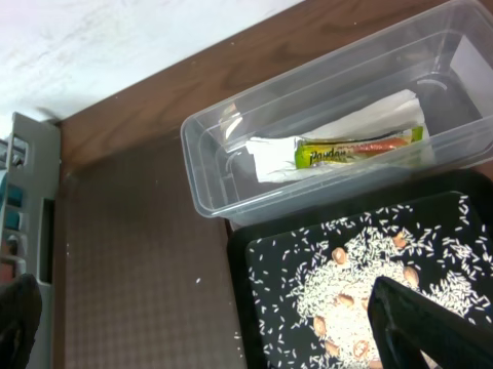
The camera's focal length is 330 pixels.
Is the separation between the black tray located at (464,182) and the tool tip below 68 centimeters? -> yes
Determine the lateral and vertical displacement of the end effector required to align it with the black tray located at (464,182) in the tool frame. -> right 26.8 centimeters, down 6.8 centimeters
